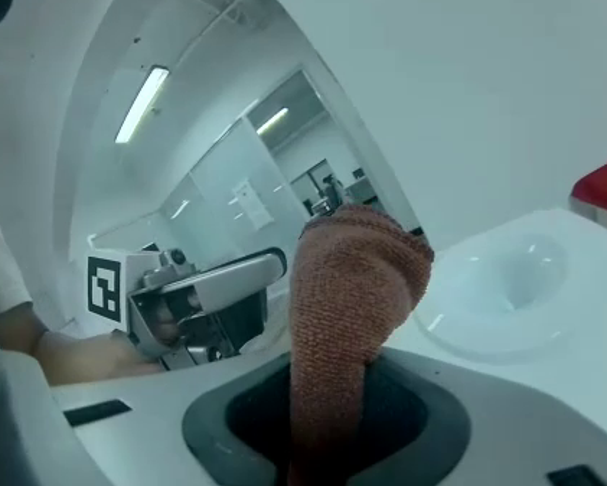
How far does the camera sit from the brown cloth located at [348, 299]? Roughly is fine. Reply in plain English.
Roughly 7 centimetres.
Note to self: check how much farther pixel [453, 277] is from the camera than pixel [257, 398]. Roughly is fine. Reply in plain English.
14 centimetres.
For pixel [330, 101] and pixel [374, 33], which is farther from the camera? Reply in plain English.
The farther one is pixel [330, 101].
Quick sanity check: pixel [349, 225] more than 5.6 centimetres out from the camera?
yes
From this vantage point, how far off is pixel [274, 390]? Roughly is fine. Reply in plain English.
8 centimetres or so.
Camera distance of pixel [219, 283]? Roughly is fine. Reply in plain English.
Estimated at 16 centimetres.
